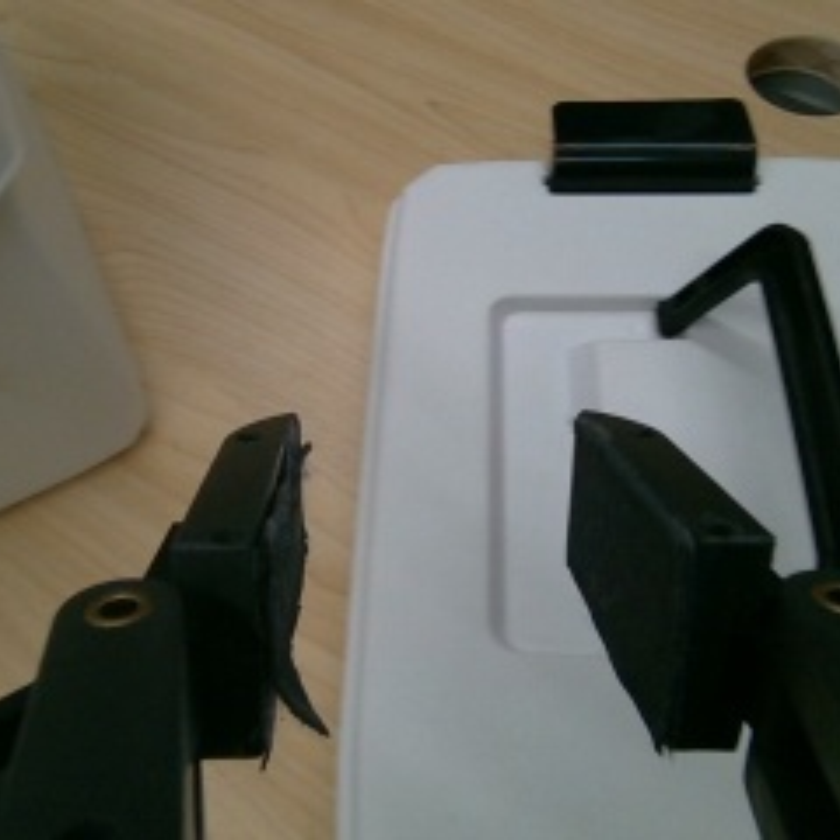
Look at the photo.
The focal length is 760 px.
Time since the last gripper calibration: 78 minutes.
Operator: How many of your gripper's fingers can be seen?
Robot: Two of my gripper's fingers can be seen.
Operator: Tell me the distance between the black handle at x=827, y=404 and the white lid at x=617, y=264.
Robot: About 11.1 cm.
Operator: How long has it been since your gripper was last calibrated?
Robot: It has been 78 minutes since my gripper was last calibrated.
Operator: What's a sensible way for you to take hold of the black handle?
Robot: Close the fingers around the raised bar of the handle from either side, and grip firmly before lifting gently.
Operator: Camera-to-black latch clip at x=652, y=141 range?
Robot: About 25.1 cm.
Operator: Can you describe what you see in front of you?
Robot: A white box or lid with a recessed panel, a black handle and a black clip lies on a light wood-grain surface. Part of a pale container shows at the left, and there is a round hole in the surface at the upper right. My two black gripper fingers are open in the foreground.
